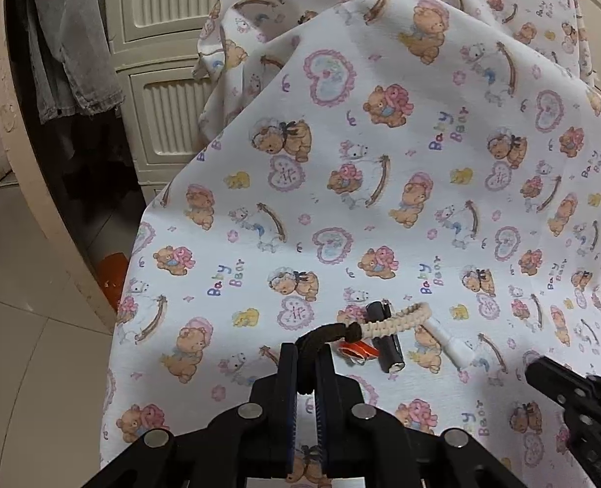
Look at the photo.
From where the picture was taken, the surface at 138,136 is about 478 mm away.
The surface at 138,136 and the surface at 497,135 are 547 mm apart.
Measured from the camera, the surface at 225,104 is 242 mm away.
Along the camera's viewing axis, the surface at 405,304 is 219 mm out.
The surface at 422,336 is at a depth of 200 mm.
The real-world distance between the surface at 190,188 and the surface at 405,304 is approximately 185 mm.
